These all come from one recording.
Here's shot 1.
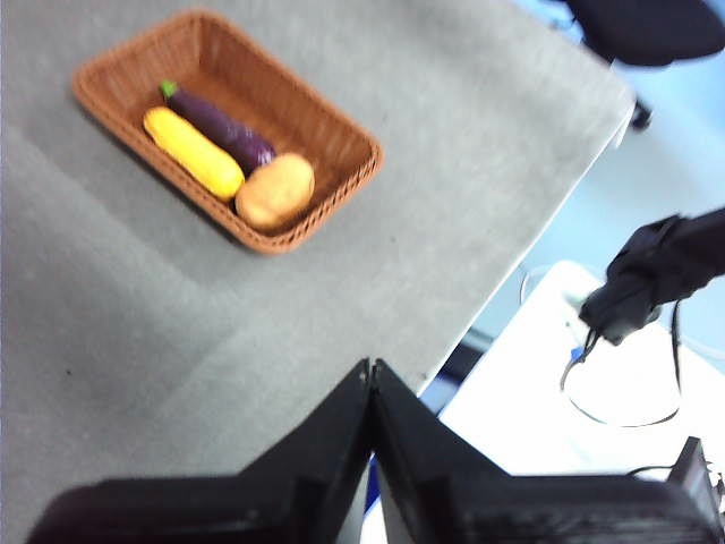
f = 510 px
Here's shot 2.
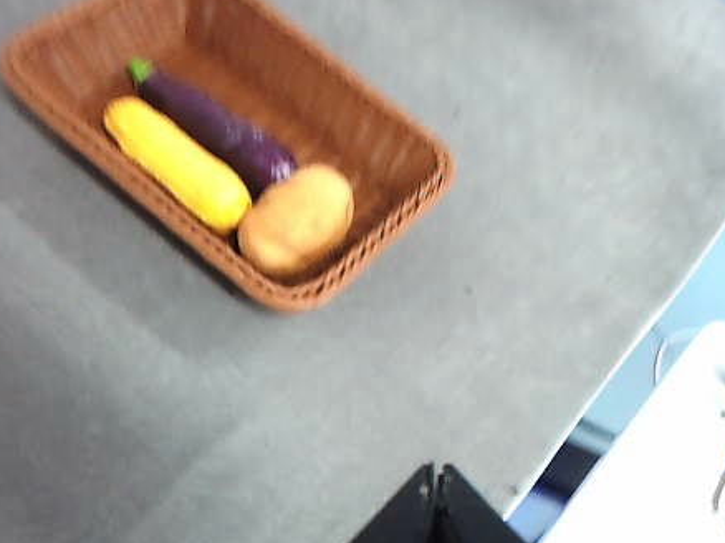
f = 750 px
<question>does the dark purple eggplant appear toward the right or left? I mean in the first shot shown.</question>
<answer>left</answer>
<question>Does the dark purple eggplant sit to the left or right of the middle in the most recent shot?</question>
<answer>left</answer>
